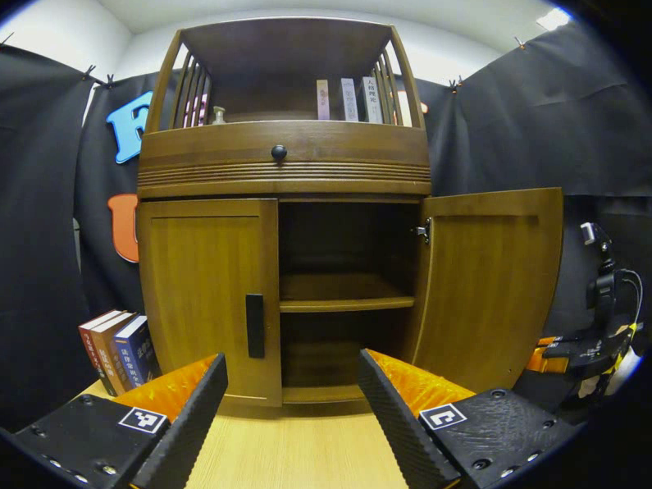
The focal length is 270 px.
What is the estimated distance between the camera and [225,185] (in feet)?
1.312

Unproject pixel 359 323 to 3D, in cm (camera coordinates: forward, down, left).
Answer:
(81.3, 29.0, -11.4)

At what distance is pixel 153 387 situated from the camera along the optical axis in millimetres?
85

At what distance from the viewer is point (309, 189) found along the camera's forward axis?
41.9cm

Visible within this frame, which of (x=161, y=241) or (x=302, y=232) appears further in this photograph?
(x=302, y=232)

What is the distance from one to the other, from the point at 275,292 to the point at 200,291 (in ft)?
0.447

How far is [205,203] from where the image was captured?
399 millimetres

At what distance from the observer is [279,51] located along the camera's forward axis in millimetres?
539

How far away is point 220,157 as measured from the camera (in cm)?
39.6

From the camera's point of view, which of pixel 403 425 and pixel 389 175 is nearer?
pixel 403 425

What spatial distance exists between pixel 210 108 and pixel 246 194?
1.799 feet

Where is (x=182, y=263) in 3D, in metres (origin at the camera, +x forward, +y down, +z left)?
(0.407, 0.040, 0.249)

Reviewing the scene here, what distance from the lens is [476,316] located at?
0.320 m

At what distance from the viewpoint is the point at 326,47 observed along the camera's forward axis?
0.531m

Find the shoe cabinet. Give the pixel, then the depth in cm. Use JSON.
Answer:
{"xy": [283, 188], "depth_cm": 41.4}

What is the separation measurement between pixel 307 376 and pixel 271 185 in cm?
53.8

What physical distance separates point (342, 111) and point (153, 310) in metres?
0.706

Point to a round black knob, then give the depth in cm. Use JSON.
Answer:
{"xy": [279, 152], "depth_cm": 39.0}
